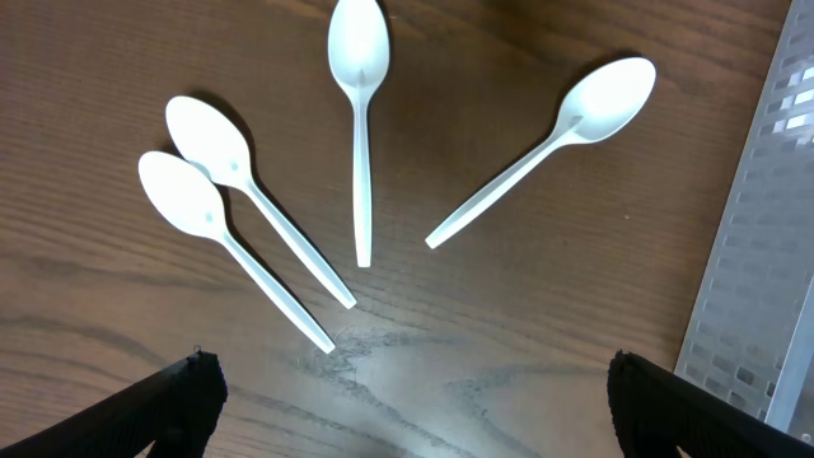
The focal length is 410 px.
The Euclidean distance from the gripper fingertips to the white plastic spoon at pixel <358, 32> is 22cm.
